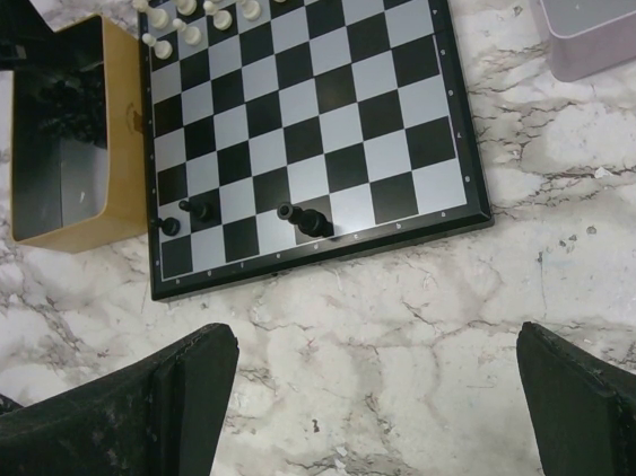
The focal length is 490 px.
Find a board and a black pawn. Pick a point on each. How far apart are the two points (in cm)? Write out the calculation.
Board: pixel (306, 113), depth: about 37.1 cm
Black pawn: pixel (310, 220), depth: about 35.0 cm
Offset across the image: about 8.4 cm
Depth offset = 37.1 - 35.0 = 2.1 cm
Straight-line distance = sqrt(offset across the image^2 + depth offset^2) = sqrt(8.4^2 + 2.1^2) = 8.7 cm
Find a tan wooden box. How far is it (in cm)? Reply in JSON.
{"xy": [77, 181], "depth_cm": 46.7}
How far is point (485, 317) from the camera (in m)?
0.32
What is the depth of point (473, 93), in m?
0.34
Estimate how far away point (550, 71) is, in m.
0.33
